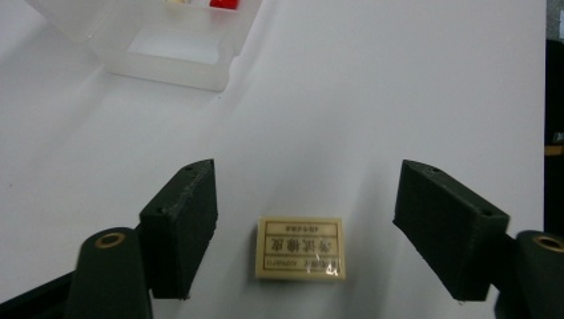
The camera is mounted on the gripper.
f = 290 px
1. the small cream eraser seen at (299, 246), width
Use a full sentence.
The width of the small cream eraser seen at (299, 246) is 22mm.
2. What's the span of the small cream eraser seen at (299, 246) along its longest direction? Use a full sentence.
Lengthwise, the small cream eraser seen at (299, 246) comes in at around 32mm.
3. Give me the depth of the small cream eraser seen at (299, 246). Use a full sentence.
The small cream eraser seen at (299, 246) has a depth from the camera of 108mm.
